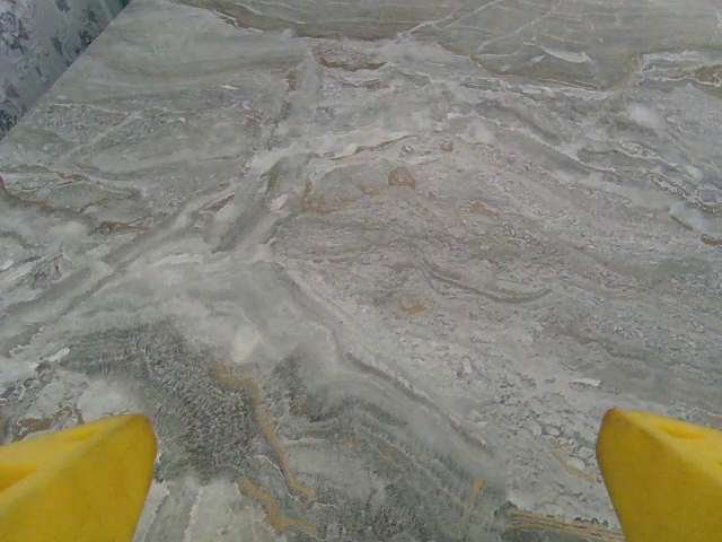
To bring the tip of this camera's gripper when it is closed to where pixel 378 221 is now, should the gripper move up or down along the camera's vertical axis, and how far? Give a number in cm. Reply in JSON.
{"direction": "up", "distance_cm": 5.7}

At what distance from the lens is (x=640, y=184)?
0.21 meters

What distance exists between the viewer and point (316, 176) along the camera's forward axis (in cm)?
22.2

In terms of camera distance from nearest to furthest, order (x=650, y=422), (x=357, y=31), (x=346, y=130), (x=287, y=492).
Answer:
(x=650, y=422), (x=287, y=492), (x=346, y=130), (x=357, y=31)

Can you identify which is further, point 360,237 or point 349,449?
point 360,237

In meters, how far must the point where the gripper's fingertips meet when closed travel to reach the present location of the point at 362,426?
0.06

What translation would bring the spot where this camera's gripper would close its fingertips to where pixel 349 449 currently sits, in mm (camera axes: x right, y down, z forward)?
(-5, 23, 49)

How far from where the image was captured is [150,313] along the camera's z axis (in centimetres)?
17.8

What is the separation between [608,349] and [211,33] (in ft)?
1.09

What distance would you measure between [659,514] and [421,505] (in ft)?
0.23

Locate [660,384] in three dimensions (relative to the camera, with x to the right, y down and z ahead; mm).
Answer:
(103, 39, 150)

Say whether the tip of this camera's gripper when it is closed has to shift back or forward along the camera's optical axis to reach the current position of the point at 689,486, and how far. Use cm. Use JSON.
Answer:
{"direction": "back", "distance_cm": 2.5}

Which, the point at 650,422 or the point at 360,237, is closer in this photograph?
the point at 650,422

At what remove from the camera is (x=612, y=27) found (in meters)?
0.30

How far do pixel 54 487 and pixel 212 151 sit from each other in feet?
0.66

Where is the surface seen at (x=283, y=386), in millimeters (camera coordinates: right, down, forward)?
(-27, 41, 157)

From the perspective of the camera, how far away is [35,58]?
1.104 ft

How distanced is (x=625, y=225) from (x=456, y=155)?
0.278ft

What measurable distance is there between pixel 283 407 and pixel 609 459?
100mm

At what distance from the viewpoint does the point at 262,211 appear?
0.21 metres

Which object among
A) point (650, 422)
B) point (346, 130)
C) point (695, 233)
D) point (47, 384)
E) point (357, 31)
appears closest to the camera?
point (650, 422)

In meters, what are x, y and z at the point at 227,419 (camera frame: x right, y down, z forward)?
(-0.045, 0.051, 0.150)

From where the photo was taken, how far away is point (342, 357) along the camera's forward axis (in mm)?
162

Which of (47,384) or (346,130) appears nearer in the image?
(47,384)

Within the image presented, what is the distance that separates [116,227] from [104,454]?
15.7 cm

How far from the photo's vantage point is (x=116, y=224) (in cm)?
21.0

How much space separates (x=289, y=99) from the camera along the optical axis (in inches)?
10.44
